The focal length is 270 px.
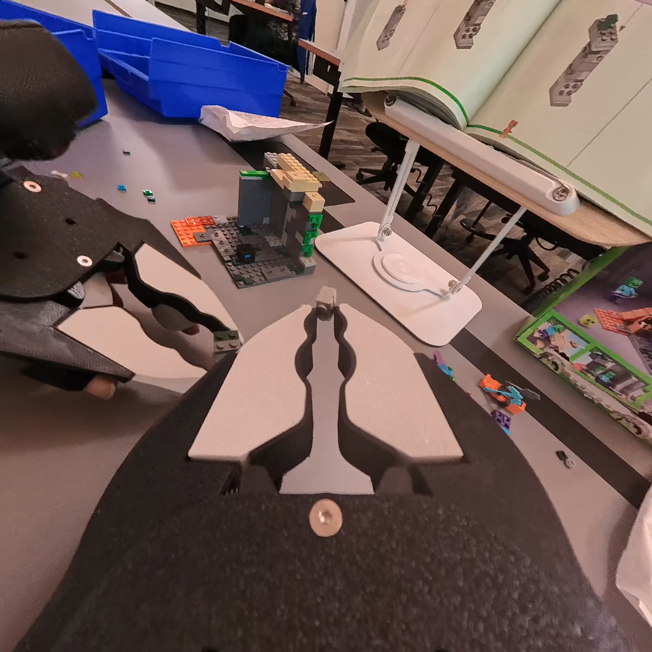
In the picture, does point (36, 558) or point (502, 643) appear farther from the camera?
point (36, 558)

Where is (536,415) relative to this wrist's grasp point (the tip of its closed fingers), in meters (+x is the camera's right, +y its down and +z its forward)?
(0.225, 0.104, 0.149)

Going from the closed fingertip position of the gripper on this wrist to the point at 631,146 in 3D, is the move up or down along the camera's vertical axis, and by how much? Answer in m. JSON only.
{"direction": "up", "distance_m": 0.120}

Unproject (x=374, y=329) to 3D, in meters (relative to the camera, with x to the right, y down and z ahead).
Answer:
(0.019, 0.002, 0.107)

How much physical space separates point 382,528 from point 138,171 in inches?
19.57

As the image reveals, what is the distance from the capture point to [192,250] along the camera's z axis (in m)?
0.31

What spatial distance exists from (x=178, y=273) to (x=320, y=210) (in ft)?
0.56

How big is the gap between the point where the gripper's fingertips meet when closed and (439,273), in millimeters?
336

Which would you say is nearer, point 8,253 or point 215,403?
point 215,403

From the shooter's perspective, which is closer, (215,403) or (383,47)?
(215,403)

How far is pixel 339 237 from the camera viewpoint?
40.7 centimetres

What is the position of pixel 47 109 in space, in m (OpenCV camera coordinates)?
(-0.085, -0.066, 0.084)

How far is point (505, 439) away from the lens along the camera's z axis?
6.7cm

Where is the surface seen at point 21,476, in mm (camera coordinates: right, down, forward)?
(-172, 85, 155)

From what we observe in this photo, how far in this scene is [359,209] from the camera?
1.642 ft

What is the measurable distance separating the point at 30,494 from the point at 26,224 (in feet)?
0.47

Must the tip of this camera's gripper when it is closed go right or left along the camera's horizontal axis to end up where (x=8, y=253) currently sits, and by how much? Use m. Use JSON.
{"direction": "left", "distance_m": 0.143}

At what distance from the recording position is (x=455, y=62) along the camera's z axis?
0.23 m

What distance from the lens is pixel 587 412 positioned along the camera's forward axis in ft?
1.05

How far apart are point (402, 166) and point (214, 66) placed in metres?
0.42

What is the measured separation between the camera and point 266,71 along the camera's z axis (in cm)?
55.1

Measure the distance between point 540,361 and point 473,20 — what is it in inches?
14.13

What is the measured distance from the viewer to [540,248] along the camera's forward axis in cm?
255.5

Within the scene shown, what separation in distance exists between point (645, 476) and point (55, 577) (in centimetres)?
48.3

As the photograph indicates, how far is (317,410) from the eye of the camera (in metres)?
0.23

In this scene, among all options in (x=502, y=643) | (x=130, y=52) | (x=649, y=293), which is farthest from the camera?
(x=130, y=52)

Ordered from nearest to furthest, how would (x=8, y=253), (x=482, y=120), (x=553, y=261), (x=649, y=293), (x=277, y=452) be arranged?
(x=277, y=452)
(x=8, y=253)
(x=482, y=120)
(x=649, y=293)
(x=553, y=261)
